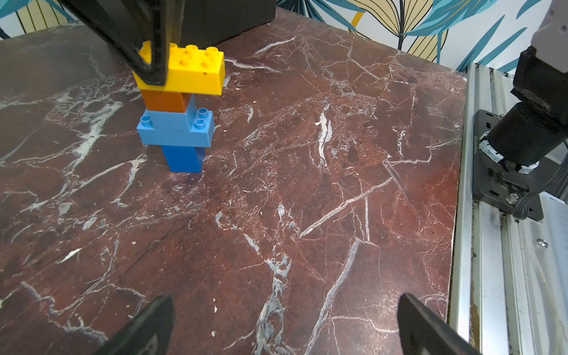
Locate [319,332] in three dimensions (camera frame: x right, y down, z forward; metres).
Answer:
(0.028, 0.114, 0.183)

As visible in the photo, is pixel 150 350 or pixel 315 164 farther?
pixel 315 164

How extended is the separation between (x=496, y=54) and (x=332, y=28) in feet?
1.212

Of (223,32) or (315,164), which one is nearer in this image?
(315,164)

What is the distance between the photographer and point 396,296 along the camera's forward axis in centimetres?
20.5

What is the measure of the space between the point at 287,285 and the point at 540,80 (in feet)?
1.037

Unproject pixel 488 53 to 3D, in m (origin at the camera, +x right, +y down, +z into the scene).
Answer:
(0.460, -0.260, 0.509)

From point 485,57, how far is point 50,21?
0.906 m

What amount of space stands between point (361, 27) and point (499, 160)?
1.525 feet

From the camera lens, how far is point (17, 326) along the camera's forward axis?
6.44 inches

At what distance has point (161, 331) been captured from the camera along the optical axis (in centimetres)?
8.7

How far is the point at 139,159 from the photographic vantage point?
0.261 metres

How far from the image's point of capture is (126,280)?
189 millimetres

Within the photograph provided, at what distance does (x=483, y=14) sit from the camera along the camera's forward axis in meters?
0.473

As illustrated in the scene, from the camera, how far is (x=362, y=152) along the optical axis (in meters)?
0.310

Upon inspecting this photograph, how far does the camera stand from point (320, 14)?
2.078 feet

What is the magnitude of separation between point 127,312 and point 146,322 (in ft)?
0.431

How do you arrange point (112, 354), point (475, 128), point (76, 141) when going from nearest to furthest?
point (112, 354) < point (76, 141) < point (475, 128)

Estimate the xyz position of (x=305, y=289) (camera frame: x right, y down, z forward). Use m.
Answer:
(0.018, 0.090, 0.200)

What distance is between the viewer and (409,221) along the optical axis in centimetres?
25.4

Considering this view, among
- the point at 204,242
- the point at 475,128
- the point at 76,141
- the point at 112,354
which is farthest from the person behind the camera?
the point at 475,128

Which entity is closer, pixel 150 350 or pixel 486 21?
pixel 150 350

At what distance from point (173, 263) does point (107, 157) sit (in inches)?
5.82
